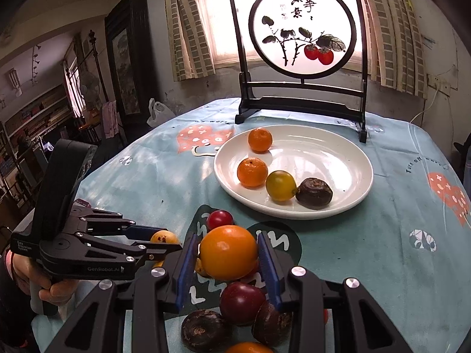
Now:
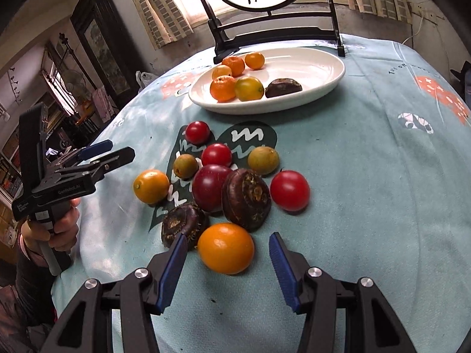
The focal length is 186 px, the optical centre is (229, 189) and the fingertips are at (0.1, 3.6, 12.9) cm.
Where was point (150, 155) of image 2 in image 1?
[161, 225]
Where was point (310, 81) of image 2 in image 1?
[338, 182]
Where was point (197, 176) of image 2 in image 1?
[228, 291]
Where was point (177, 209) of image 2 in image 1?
[202, 317]
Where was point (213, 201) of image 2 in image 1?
[242, 318]
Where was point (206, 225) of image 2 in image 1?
[233, 339]
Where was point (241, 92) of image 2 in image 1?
[272, 187]
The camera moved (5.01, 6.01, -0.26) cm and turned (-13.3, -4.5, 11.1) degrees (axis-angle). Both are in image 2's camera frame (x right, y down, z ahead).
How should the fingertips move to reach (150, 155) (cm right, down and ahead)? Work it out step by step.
Match in image 1: (161, 225)
Lens distortion: too large to triangulate
Depth ≈ 26.1 cm
Right of the camera ≈ -12.0 cm
Down from the camera ≈ -5.3 cm
From the fingertips = (right, down, depth) - fingertips = (-12.0, -5.3, 26.1) - (0.1, 3.6, 12.9) = (-12.1, -8.9, 13.2) cm
If I closed now, would that point be between the fingertips? no
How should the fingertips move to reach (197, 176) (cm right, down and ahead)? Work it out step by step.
Match in image 1: (228, 291)
Lens distortion: too large to triangulate
Depth ≈ 14.8 cm
Right of the camera = (x - centre x) * depth / focal length = (197 - 229) * 14.8 / 186 = -2.5 cm
Down from the camera = (y - centre y) * depth / focal length = (176 - 189) * 14.8 / 186 = -1.0 cm
From the fingertips = (right, down, depth) - fingertips = (-2.5, -1.0, 14.8) - (0.1, 3.6, 12.9) = (-2.6, -4.6, 1.9) cm
If I closed now, would that point be between the fingertips? no
